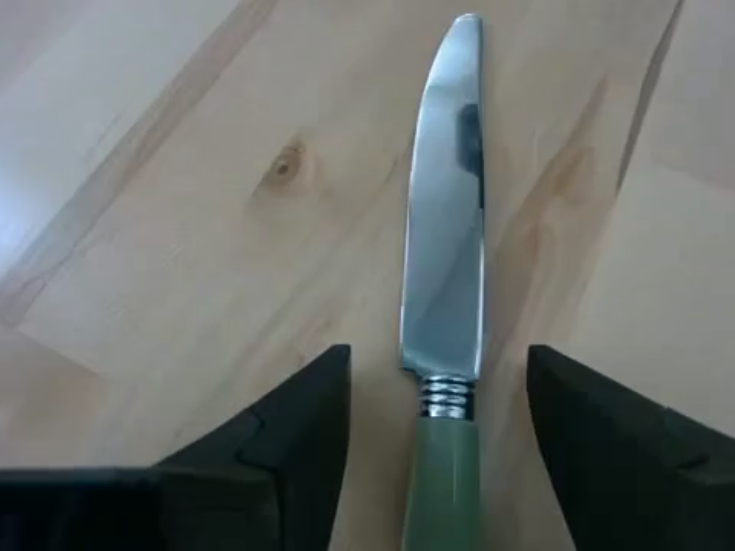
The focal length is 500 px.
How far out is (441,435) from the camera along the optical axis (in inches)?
3.95

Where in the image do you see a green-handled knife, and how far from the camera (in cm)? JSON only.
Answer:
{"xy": [447, 244], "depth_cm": 11.7}

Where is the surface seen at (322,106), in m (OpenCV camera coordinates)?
(-0.013, -0.048, 0.143)

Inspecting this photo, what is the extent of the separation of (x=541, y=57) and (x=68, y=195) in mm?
139

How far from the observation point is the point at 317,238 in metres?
0.127

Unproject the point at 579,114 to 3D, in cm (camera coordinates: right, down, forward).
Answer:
(6.0, -4.6, 13.6)

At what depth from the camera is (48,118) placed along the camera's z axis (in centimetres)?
14.8

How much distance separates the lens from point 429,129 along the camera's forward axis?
13.1cm

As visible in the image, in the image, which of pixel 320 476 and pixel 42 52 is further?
pixel 42 52

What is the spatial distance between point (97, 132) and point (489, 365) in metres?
0.125

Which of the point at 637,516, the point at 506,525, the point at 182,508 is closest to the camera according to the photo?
the point at 182,508

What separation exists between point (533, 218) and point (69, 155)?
128 millimetres

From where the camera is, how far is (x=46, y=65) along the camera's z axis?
0.157 meters

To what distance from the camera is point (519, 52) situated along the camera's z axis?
14.7 centimetres

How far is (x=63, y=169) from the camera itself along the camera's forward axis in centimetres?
14.0

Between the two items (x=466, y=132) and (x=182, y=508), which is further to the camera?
(x=466, y=132)

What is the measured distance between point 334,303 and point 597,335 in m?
0.062

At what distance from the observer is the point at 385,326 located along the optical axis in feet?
0.381
